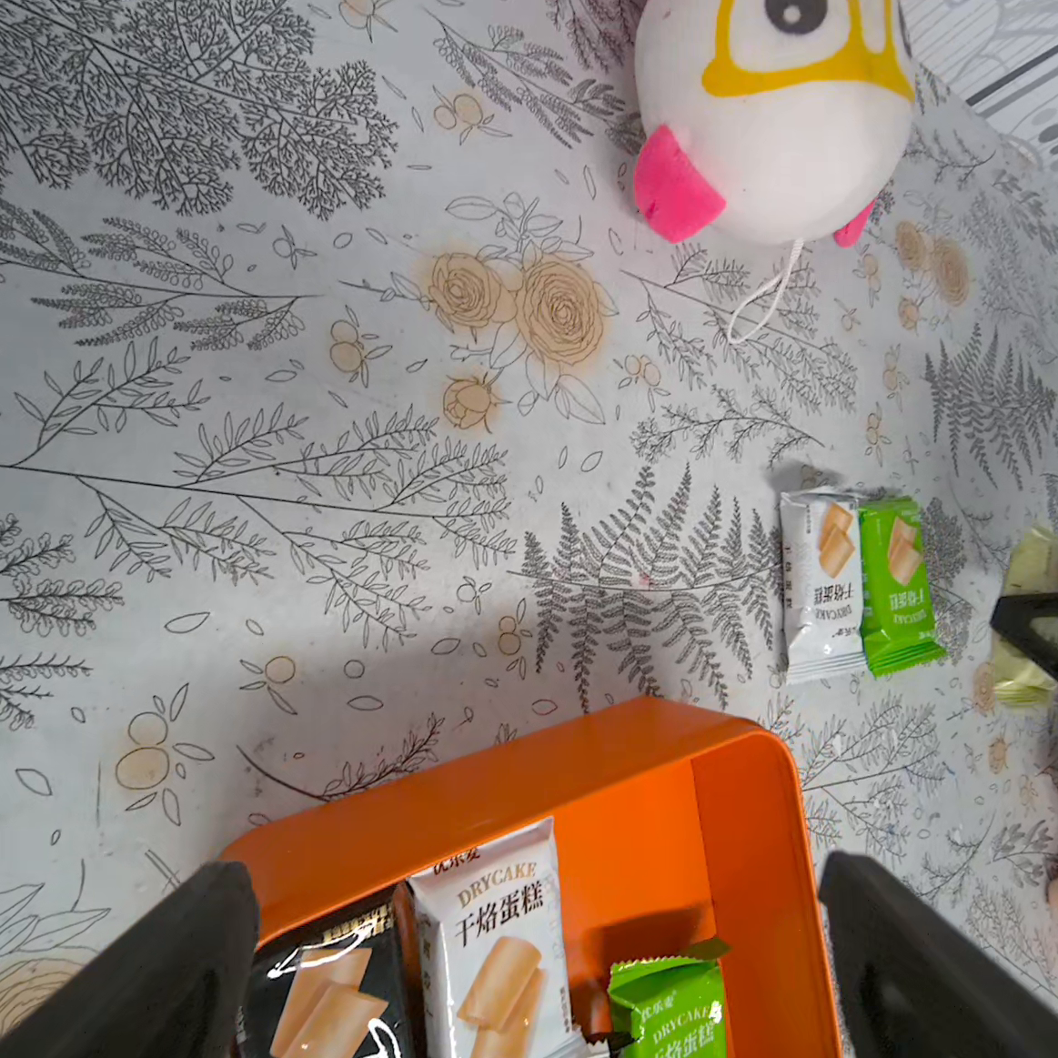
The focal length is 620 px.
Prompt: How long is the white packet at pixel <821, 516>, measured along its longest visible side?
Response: 8.2 centimetres

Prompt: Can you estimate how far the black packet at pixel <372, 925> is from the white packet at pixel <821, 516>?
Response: 23.7 centimetres

